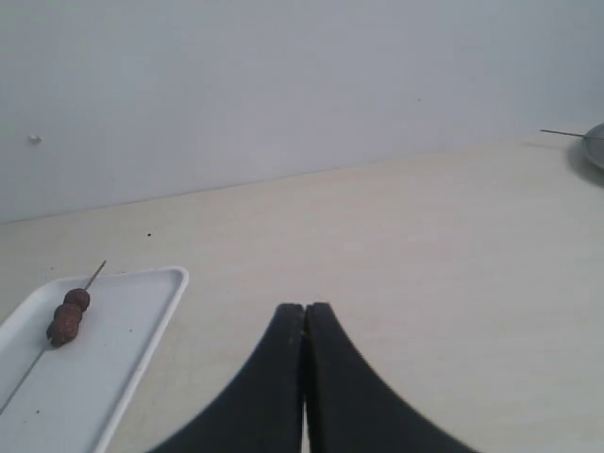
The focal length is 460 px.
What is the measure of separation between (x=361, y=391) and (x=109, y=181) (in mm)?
714

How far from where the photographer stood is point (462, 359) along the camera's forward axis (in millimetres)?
337

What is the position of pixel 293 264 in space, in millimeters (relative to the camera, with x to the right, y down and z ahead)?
(-7, 59, 487)

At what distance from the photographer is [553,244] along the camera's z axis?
16.89 inches

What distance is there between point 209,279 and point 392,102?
13.31 inches

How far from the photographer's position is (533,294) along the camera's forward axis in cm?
37.9

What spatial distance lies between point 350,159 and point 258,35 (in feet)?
0.69

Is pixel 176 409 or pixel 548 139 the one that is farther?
pixel 548 139

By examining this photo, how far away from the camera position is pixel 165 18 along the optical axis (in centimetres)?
58.8

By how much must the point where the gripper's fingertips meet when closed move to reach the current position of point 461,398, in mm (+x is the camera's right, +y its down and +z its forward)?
(105, 92, 189)

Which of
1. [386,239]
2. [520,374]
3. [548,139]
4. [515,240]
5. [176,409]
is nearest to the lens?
[520,374]

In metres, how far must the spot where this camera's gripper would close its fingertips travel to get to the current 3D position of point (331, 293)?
0.32

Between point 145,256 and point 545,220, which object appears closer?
point 545,220

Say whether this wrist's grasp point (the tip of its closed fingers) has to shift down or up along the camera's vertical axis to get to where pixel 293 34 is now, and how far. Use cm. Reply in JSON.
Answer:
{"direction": "up", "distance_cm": 25.3}

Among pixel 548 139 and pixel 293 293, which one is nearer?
pixel 293 293

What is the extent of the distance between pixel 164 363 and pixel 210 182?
35.9 cm

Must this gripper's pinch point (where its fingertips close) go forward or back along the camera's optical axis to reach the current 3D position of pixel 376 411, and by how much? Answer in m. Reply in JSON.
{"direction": "back", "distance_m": 0.049}

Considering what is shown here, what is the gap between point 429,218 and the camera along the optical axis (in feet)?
1.68

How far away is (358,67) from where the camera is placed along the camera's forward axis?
0.61m

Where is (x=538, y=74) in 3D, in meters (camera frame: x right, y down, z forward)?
(0.304, -0.172, 0.599)

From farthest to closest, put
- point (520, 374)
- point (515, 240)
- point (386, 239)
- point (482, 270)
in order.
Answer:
point (386, 239) → point (515, 240) → point (482, 270) → point (520, 374)

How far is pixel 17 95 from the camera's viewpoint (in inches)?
25.71

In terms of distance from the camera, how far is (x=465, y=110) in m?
0.63

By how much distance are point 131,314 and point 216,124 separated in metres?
0.30

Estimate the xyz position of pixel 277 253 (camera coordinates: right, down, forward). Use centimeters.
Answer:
(-2.5, 5.0, 51.2)

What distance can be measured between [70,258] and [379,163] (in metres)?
0.43

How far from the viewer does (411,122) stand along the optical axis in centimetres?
64.2
